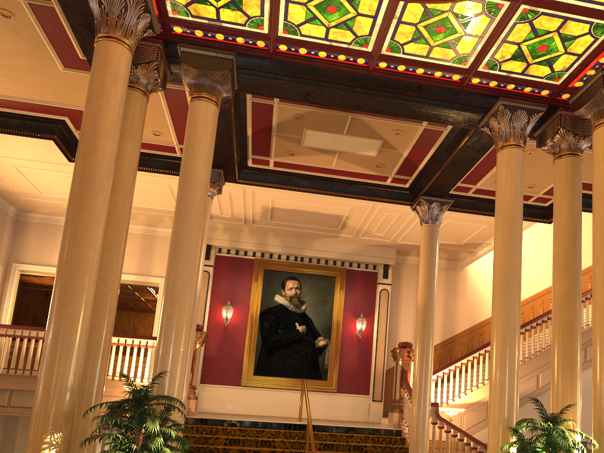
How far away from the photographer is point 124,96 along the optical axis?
5767 mm

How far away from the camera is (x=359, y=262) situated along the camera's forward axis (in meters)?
14.5

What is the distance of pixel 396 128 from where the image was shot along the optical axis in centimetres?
840

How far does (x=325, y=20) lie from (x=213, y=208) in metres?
7.09

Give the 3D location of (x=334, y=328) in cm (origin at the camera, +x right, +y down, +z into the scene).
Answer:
(91, 275, 1390)

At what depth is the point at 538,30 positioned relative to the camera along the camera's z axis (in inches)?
241

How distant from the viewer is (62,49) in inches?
296

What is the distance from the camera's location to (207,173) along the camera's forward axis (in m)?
6.39

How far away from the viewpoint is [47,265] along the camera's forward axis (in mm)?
14091

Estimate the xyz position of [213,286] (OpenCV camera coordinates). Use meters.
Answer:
(-2.32, 1.61, 14.04)

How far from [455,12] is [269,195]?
6.36 metres

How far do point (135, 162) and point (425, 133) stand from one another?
4.42 meters

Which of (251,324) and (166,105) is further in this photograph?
(251,324)

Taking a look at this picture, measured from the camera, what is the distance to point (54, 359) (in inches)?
185

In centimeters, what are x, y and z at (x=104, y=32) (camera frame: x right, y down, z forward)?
(-196, -188, 578)

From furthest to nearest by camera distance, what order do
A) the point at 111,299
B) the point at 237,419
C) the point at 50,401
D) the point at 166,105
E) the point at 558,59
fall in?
the point at 237,419, the point at 166,105, the point at 558,59, the point at 111,299, the point at 50,401

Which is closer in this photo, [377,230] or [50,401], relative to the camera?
[50,401]

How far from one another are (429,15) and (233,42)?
2.37 metres

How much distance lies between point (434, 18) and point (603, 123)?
2322mm

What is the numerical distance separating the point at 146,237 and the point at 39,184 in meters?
2.96

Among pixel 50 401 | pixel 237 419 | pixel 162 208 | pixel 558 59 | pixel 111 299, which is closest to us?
pixel 50 401

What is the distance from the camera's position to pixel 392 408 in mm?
10022

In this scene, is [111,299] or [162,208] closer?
[111,299]
